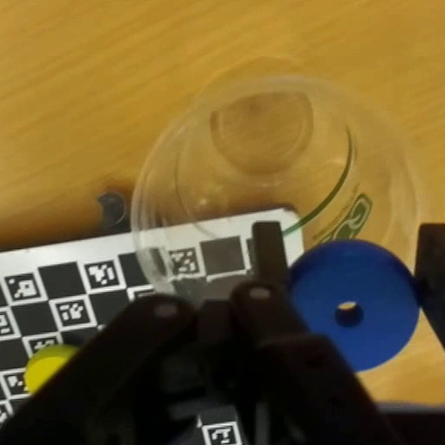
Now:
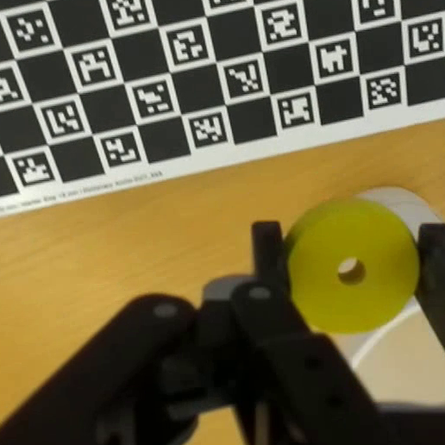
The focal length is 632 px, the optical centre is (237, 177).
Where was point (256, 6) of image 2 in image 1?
hidden
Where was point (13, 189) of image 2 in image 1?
out of view
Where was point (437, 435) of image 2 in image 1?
on the gripper
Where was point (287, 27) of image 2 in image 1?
hidden
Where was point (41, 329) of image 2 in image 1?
out of view
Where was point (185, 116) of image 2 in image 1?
out of view
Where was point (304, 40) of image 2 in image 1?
out of view
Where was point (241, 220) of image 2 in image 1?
out of view
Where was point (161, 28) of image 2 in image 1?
hidden
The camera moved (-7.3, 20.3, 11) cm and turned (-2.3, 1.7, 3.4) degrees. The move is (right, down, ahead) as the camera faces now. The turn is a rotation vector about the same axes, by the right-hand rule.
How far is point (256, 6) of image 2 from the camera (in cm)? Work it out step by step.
Same point in image 1: hidden, so can't triangulate
Depth by eye ≈ 25.8 cm
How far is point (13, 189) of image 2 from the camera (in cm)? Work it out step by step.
Same point in image 1: out of view, so can't triangulate
Depth by eye ≈ 28.5 cm
